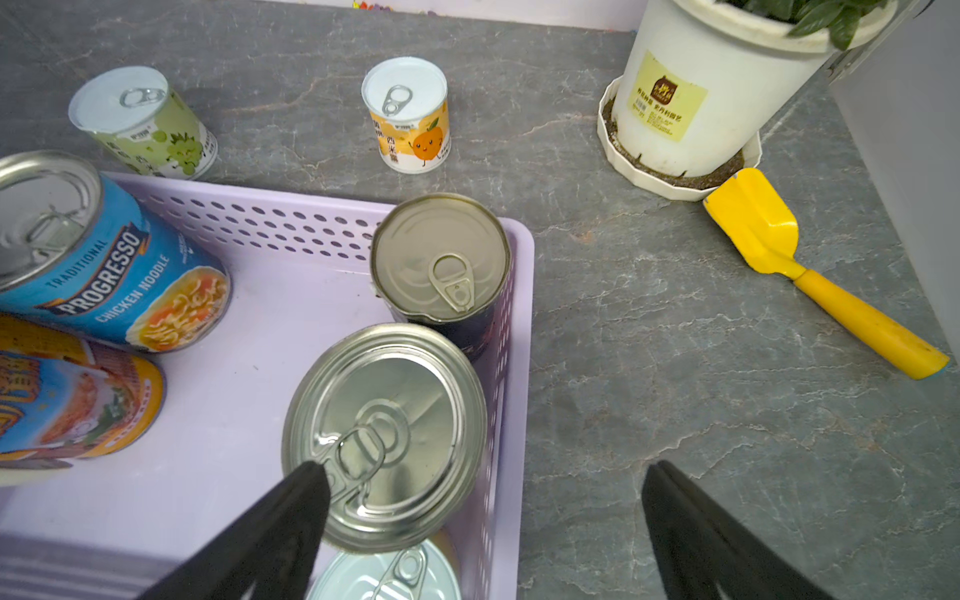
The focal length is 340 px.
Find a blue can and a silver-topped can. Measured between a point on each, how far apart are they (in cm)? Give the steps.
Blue can: at (105, 273), depth ~ 19.2 cm
Silver-topped can: at (388, 407), depth ~ 14.8 cm
Difference in the image plane ~ 18.3 cm
Depth difference = 19.2 - 14.8 = 4.4 cm
Distance = sqrt(difference in the image plane**2 + depth difference**2) = sqrt(18.3**2 + 4.4**2) = 18.8 cm
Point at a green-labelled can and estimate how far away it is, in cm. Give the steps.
Position in the image: (128, 107)
Edge pixels: (119, 159), (173, 90)
Apparent span = sqrt((173 - 119)**2 + (159 - 90)**2) = 88 px
Real span ~ 7.3 cm
Distance from the camera = focal length * real span / apparent span = 340 * 7.3 / 88 = 28.2 cm
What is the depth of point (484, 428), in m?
0.145
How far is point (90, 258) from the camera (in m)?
0.183
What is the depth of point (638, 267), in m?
0.304
